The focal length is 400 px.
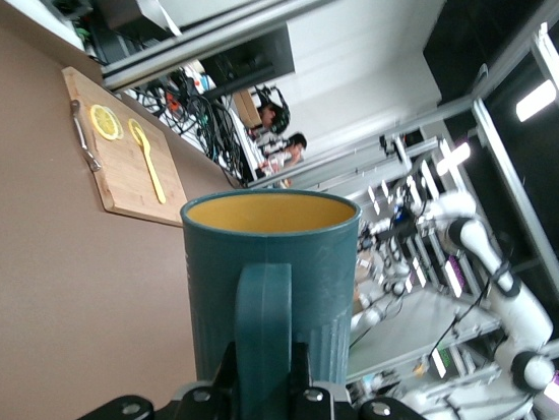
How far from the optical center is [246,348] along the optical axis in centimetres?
12.5

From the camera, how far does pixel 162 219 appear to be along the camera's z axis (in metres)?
0.739

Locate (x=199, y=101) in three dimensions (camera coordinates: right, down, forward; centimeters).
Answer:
(-25.4, -34.7, 126.9)

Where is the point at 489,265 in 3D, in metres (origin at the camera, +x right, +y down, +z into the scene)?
(0.577, 0.154, 1.058)

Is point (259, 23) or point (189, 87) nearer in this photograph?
point (259, 23)

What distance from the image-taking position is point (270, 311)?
0.124 metres

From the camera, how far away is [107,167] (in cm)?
60.9

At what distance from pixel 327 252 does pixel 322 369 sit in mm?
50

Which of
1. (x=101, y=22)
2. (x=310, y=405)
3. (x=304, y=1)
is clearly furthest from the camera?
(x=101, y=22)

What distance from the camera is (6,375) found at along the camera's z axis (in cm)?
32.6

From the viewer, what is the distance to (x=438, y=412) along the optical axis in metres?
1.044

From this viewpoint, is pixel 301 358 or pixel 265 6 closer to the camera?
pixel 301 358

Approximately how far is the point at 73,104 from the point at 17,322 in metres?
0.368

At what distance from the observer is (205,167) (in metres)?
1.299

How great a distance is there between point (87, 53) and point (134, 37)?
12.0 centimetres

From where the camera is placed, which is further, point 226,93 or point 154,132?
point 226,93

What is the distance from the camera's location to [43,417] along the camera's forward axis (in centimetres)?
34.3

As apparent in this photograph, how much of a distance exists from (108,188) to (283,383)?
1.732ft

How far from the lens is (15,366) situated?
13.28 inches

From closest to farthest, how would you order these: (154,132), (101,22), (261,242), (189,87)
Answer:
(261,242), (101,22), (154,132), (189,87)

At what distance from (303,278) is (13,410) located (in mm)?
317

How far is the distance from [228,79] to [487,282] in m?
1.068

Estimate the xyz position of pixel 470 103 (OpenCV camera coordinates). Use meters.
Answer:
(0.894, -0.501, 1.818)
